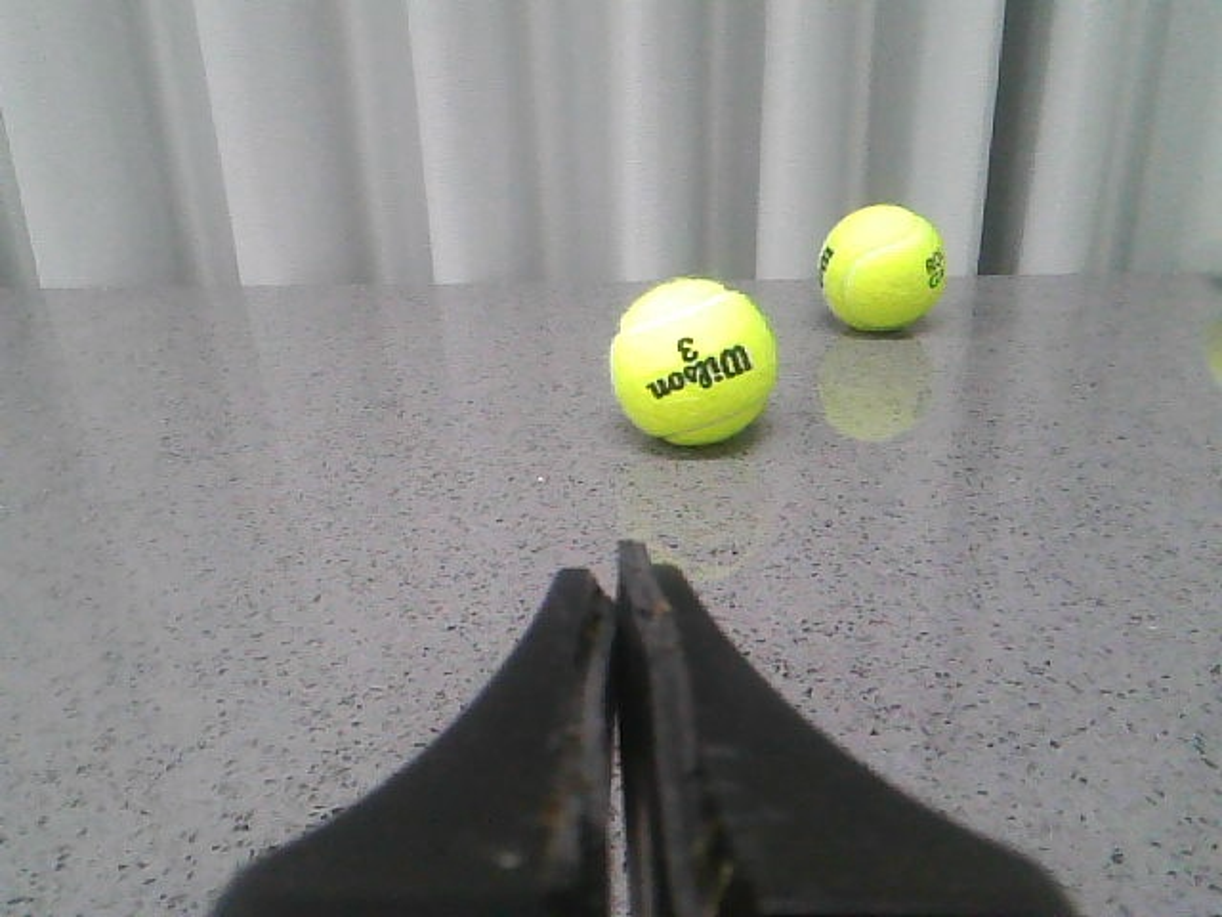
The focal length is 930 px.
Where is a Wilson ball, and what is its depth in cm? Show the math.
Location: (694, 360)
Edges: (610, 362), (778, 362)
Size in the image = 778 − 610 = 168 px
Physical size ≈ 7.0 cm
Depth = focal length × physical size / size in the image = 930 × 7.0 / 168 = 38.8 cm
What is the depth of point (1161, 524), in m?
0.321
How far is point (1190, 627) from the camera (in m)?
0.268
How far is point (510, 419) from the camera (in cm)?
45.0
